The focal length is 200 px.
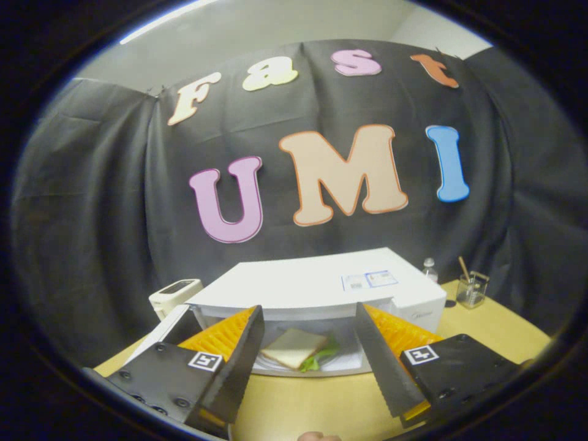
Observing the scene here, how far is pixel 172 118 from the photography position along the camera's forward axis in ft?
2.105

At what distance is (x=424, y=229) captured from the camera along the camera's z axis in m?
0.529

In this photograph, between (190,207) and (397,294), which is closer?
(397,294)

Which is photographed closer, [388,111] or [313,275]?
[313,275]

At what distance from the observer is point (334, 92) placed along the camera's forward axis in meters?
0.524

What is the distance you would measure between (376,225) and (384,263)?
7.92 inches

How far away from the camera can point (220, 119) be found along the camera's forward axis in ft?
1.970

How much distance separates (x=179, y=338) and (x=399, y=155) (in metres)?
0.729

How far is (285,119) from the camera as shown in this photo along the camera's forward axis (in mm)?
566

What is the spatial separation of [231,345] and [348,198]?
1.760ft

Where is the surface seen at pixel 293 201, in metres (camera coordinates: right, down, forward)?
(-0.001, -0.064, 0.587)

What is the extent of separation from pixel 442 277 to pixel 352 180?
522mm

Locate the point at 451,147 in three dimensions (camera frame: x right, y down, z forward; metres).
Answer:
(0.546, -0.297, 0.471)

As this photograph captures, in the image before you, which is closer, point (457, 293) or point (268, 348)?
point (268, 348)

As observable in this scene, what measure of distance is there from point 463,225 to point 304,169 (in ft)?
2.002

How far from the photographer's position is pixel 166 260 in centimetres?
67.7

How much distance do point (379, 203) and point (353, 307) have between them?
0.409m

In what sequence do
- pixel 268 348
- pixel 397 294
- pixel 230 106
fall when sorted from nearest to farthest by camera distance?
pixel 397 294, pixel 268 348, pixel 230 106

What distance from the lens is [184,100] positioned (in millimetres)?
632

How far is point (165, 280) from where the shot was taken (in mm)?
689

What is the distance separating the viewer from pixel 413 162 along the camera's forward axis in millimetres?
509

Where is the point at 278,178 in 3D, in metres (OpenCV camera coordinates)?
(-0.047, -0.147, 0.588)

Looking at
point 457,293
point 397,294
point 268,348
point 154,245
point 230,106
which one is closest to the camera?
point 397,294
